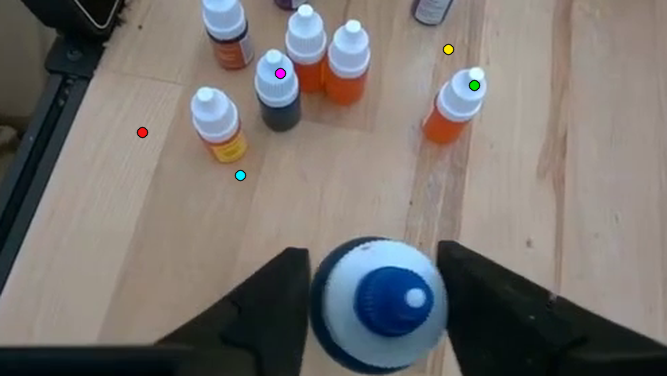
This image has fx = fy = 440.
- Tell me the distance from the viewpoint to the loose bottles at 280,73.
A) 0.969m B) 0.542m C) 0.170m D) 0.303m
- C
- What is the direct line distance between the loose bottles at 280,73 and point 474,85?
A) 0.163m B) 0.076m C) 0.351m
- B
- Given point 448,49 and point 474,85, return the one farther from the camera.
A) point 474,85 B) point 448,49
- B
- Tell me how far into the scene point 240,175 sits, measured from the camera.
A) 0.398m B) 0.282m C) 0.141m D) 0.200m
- D
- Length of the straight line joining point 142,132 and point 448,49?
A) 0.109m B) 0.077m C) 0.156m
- C
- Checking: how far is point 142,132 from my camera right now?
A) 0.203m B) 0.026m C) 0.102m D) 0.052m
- A
